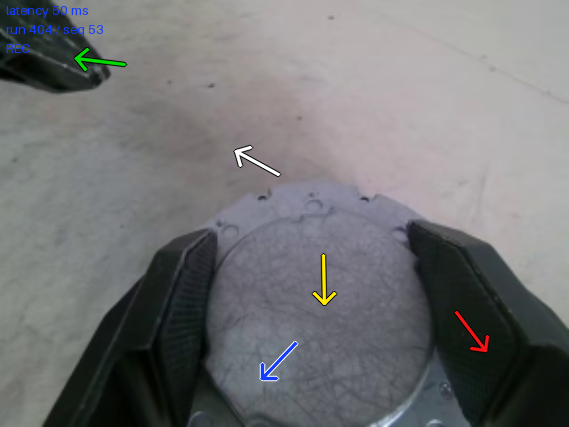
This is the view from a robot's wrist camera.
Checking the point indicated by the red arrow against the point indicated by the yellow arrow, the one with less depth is the point indicated by the red arrow.
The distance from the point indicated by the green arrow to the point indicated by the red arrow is 12cm.
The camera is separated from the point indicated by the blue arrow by 7cm.
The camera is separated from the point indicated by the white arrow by 12cm.
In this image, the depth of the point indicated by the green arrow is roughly 10cm.
